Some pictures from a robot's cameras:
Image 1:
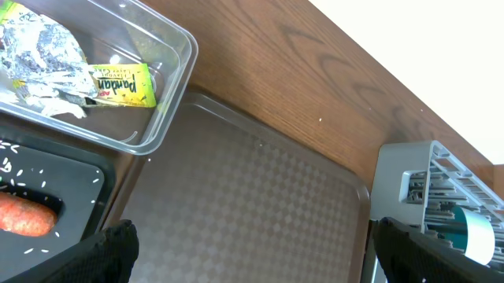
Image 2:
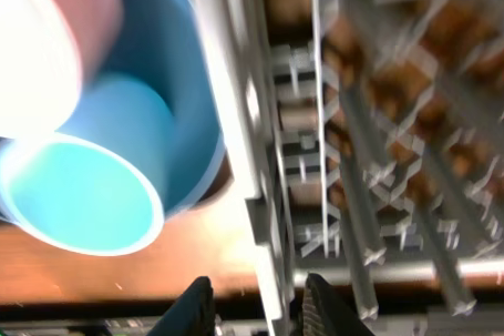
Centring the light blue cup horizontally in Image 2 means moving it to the right.
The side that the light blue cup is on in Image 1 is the right.
